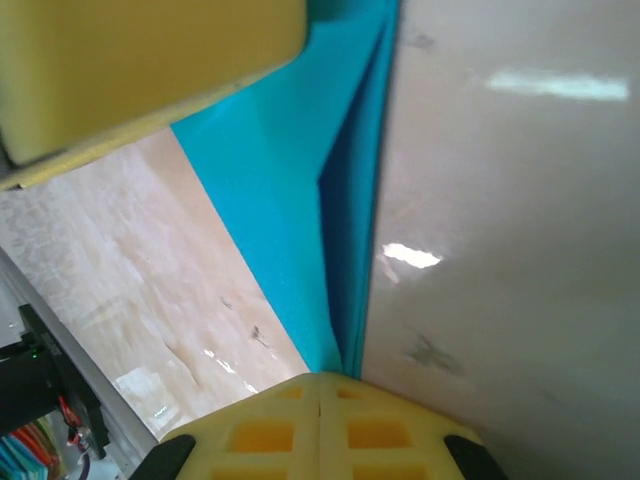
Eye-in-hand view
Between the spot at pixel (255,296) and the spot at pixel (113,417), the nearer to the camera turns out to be the spot at pixel (255,296).
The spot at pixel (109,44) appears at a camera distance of 4 cm.
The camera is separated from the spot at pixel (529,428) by 6 cm.
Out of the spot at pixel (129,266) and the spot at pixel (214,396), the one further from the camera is the spot at pixel (129,266).
